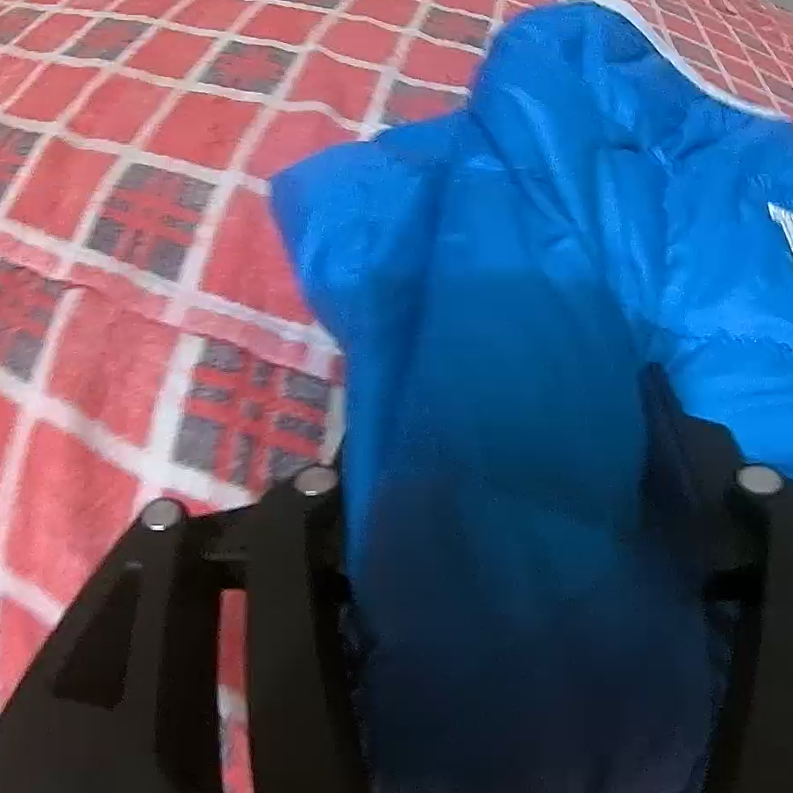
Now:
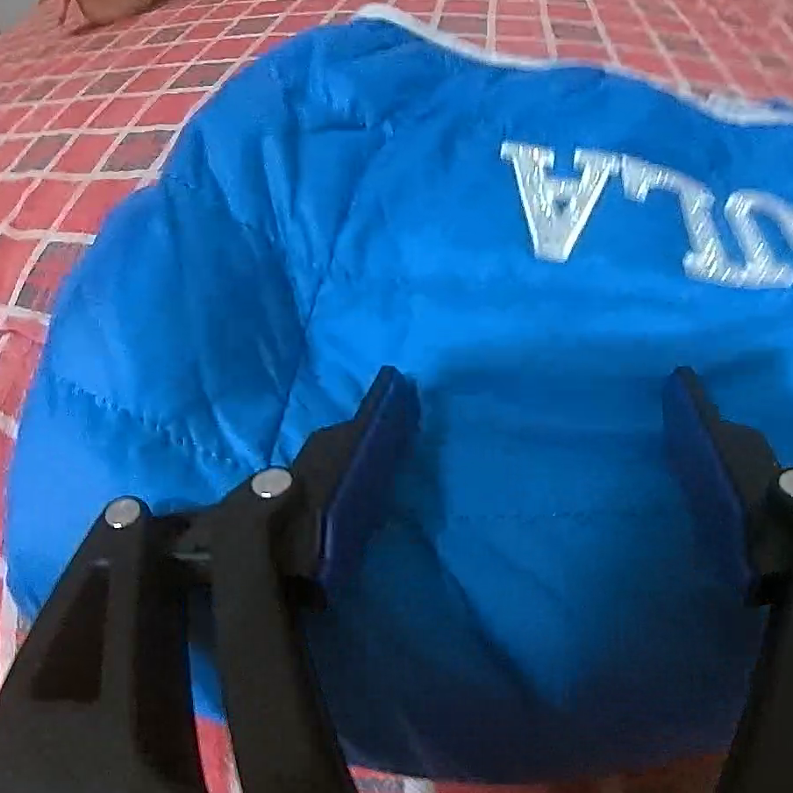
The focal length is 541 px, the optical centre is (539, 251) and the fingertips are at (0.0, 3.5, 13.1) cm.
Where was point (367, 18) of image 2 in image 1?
[607, 9]
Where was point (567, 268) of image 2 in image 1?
out of view
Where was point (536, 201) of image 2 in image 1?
out of view
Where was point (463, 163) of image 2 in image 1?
[746, 219]
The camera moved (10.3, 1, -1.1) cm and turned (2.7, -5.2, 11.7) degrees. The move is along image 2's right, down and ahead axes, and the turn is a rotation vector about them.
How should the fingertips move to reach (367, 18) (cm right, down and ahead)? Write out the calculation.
In image 1: (607, 9)
Lens distortion: too large to triangulate
Depth ≈ 21.7 cm
Right of the camera ≈ -7.7 cm
Down from the camera ≈ -10.4 cm
Offset = (right, down, depth) - fingertips = (-7.7, -10.4, 21.7) - (0.0, 3.5, 13.1) = (-7.7, -13.9, 8.6) cm
Would closing now pinch that exact spot? no
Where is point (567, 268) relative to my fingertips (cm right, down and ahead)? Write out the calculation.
In image 1: out of view, so can't triangulate
Depth ≈ 14.6 cm
Right of the camera = (x - centre x) × depth / focal length = (567 - 539) × 14.6 / 541 = 0.8 cm
Down from the camera = (y - centre y) × depth / focal length = (268 - 251) × 14.6 / 541 = 0.5 cm
Offset = (right, down, depth) - fingertips = (0.8, 0.5, 14.6) - (0.0, 3.5, 13.1) = (0.8, -3.0, 1.5) cm
Would closing now pinch that exact spot? no
